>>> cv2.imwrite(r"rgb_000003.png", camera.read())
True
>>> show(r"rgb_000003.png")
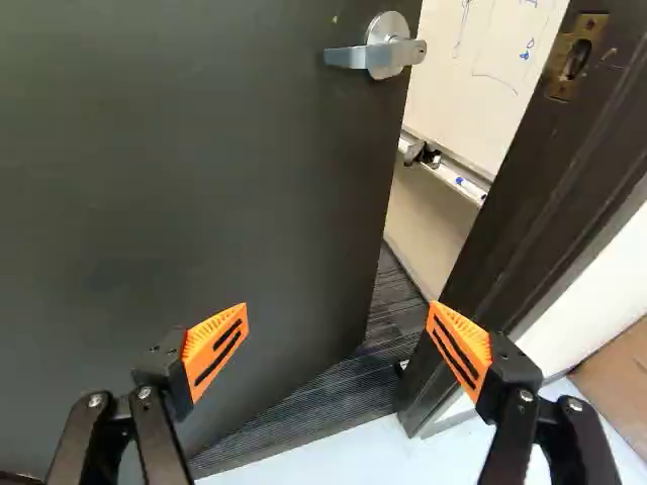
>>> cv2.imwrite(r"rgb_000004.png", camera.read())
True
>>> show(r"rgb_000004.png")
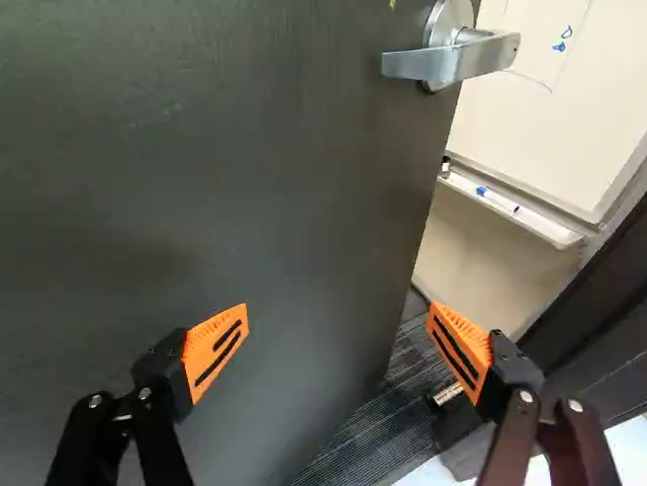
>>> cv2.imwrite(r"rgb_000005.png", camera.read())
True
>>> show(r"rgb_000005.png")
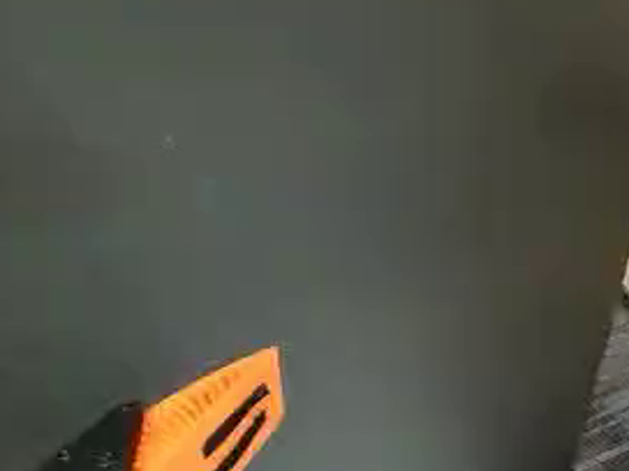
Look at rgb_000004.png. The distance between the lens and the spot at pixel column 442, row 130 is 0.34 metres.
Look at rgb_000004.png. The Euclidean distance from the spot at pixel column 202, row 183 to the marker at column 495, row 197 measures 0.69 metres.
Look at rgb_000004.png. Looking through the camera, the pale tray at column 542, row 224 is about 0.53 metres away.
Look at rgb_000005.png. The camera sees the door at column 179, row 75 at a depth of 0.22 metres.
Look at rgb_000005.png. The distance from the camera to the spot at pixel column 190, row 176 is 0.24 metres.
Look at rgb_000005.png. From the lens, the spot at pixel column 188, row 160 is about 0.24 metres away.
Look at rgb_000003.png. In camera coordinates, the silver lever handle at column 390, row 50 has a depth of 0.31 metres.
